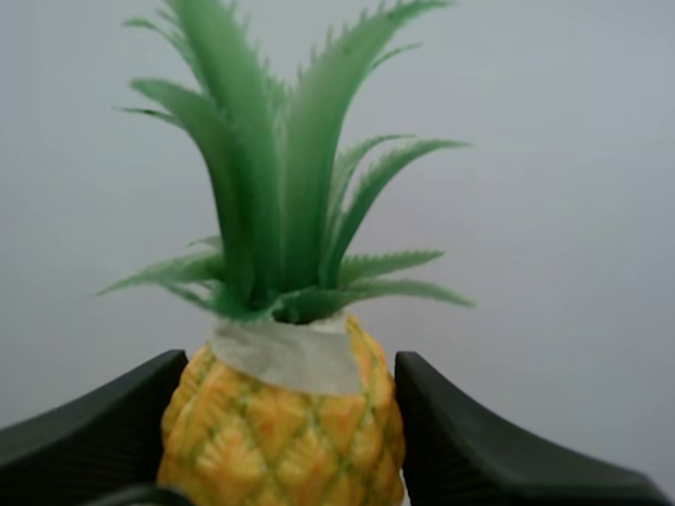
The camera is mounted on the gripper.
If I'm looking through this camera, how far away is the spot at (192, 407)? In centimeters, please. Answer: 8.8
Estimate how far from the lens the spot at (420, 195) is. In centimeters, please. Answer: 43.6
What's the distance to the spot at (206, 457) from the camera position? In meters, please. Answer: 0.081
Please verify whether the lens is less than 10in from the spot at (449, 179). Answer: no
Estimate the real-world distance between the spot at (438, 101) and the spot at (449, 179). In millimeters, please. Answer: 78
